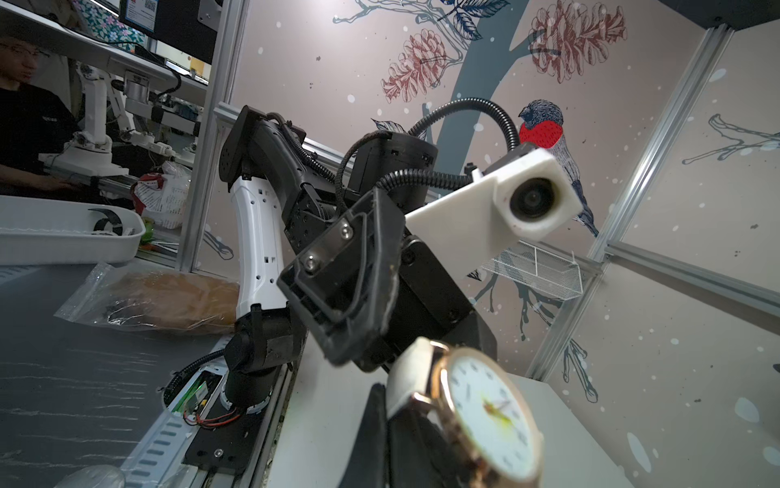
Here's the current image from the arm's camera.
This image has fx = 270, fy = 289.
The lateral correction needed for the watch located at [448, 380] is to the right.
